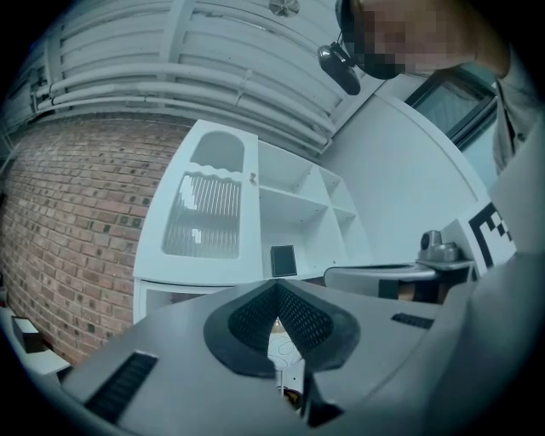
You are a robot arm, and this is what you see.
1. How far does the camera sit from the door at [205, 213]? In m, please.
0.321
2. So is the point at [306, 105] further from the camera than 0.5m, would you say? True or false?
true
3. How far off is the point at [306, 105] from the point at [324, 251]? In m, please.
1.582
4. How far is the door at [205, 213] to the point at [334, 103]? In m, please.
1.804
5. What is the true 3D distance from the point at [220, 237] to the point at [180, 179]? In m, please.
0.204
6. Say the depth of the point at [355, 139]. In m, please.
1.100
